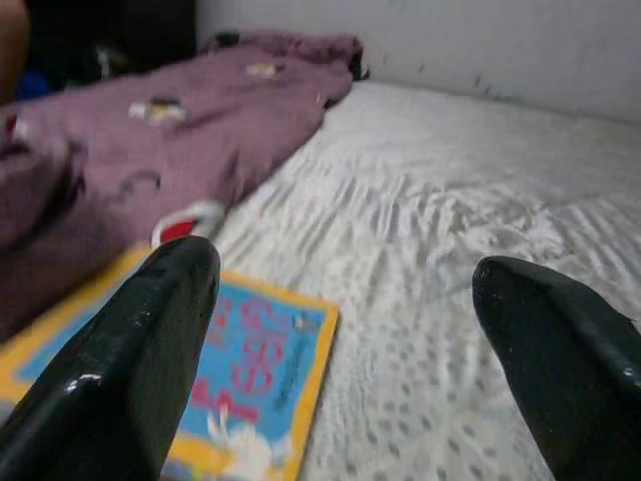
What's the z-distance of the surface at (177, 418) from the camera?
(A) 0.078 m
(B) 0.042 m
A
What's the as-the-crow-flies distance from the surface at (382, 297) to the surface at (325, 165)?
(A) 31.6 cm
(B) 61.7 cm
A
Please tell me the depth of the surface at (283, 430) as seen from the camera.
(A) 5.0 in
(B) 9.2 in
B
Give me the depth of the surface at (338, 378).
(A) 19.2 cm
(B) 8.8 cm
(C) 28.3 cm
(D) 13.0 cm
C
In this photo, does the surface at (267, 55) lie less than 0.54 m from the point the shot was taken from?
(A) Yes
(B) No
B
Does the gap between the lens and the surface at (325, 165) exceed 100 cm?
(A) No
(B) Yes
A
